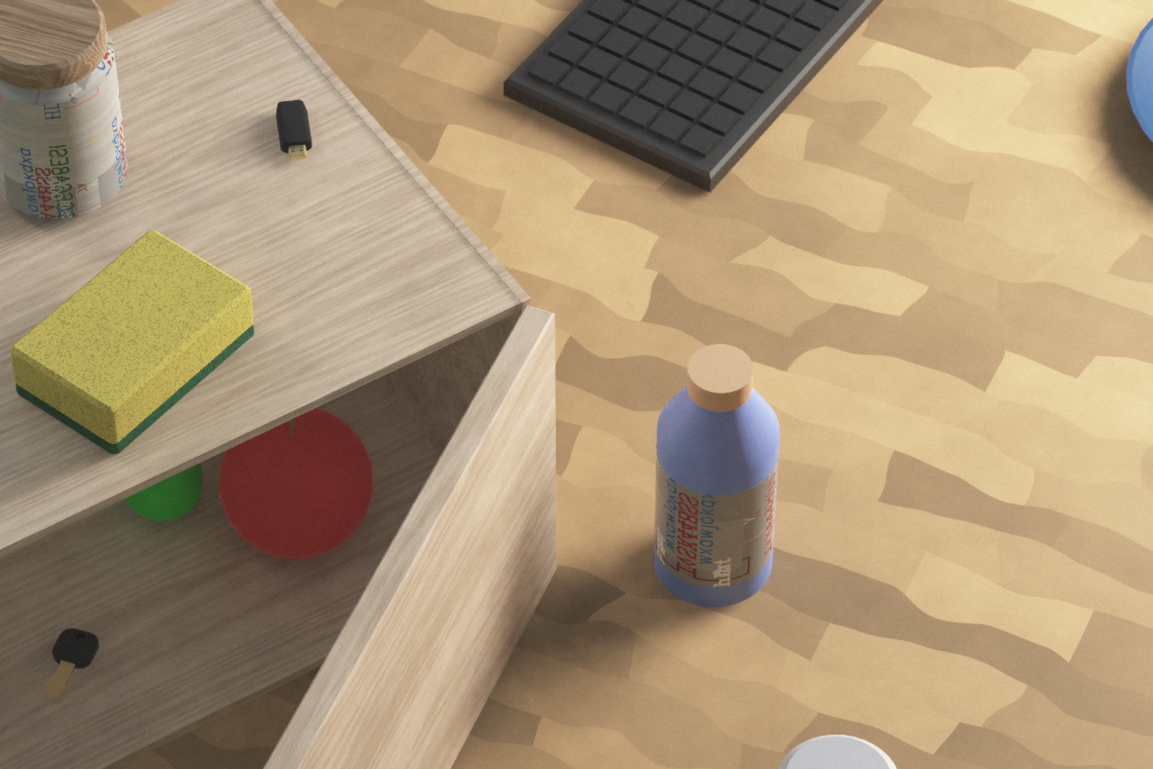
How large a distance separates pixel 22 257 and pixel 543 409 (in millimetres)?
245

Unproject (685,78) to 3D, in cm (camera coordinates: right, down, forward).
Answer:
(5.7, -16.1, 219.7)

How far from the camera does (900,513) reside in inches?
79.56

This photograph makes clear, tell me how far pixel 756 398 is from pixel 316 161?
23.0 cm

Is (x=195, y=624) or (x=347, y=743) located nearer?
(x=347, y=743)

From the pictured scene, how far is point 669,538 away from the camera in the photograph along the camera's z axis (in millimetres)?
1960

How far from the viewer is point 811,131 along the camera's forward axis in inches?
86.39

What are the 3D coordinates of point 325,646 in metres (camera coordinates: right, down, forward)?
(-0.118, 0.123, 1.961)

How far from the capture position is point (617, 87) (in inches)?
86.30

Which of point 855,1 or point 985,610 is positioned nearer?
point 985,610

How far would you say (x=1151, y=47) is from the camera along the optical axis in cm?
220.7

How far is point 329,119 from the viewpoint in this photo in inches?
76.33

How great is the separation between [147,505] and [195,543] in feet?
0.105

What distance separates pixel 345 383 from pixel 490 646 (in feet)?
0.537

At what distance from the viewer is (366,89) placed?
2216 millimetres

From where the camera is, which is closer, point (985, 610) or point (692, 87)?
point (985, 610)

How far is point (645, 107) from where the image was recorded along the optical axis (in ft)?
7.160
